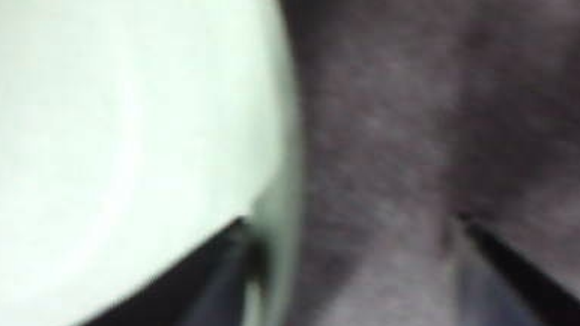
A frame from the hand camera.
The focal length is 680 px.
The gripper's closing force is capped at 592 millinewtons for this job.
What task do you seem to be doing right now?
Possibly gripping a dish's rim

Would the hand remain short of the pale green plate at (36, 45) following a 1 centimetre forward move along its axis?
Yes

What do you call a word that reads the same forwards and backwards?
A word that reads the same in both directions is called a palindrome.

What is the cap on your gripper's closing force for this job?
My gripper's closing force is capped at 592 millinewtons.

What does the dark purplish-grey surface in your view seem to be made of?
Possibly fabric

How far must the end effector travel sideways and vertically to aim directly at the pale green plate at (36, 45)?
7 centimetres left, 3 centimetres up

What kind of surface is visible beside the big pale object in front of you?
It is a dark, purplish-grey surface with a mottled look.

